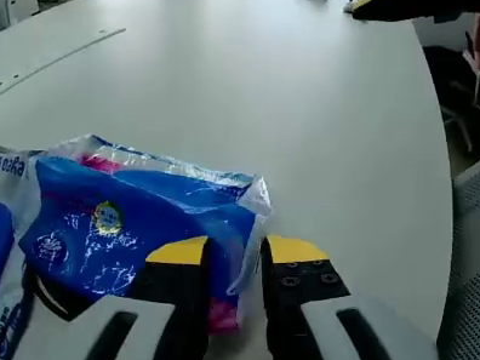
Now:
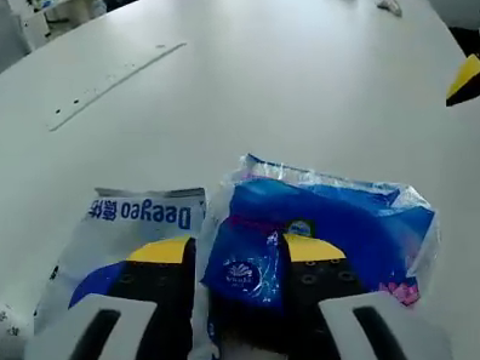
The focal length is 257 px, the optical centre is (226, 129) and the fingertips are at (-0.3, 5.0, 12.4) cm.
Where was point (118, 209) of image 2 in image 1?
[1, 163]
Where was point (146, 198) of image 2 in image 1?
[17, 155]
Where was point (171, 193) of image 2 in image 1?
[31, 152]
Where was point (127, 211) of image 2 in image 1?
[5, 165]
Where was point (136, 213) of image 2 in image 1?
[9, 167]
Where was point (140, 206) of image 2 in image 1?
[12, 162]
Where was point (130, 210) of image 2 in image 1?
[7, 164]
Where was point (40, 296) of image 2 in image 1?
out of view
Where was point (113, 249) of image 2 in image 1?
out of view
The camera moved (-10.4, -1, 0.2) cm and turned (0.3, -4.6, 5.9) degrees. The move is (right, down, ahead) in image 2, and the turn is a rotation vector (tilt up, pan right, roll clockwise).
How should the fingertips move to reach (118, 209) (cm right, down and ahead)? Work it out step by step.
In image 1: (1, 163)
Lens distortion: too large to triangulate
Estimated depth ≈ 17.9 cm
Right of the camera ≈ -8.4 cm
Down from the camera ≈ 6.1 cm
Offset = (right, down, depth) - fingertips = (-8.4, 6.1, 17.9) - (-0.3, 5.0, 12.4) = (-8.1, 1.1, 5.5) cm
Is that point where the fingertips would close? no
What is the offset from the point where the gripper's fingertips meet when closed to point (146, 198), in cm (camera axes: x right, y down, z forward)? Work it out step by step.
In image 1: (17, 155)
Lens distortion: too large to triangulate
Estimated depth ≈ 17.9 cm
Right of the camera ≈ -6.0 cm
Down from the camera ≈ 5.1 cm
Offset = (right, down, depth) - fingertips = (-6.0, 5.1, 17.9) - (-0.3, 5.0, 12.4) = (-5.7, 0.1, 5.5) cm
Is that point where the fingertips would close? no
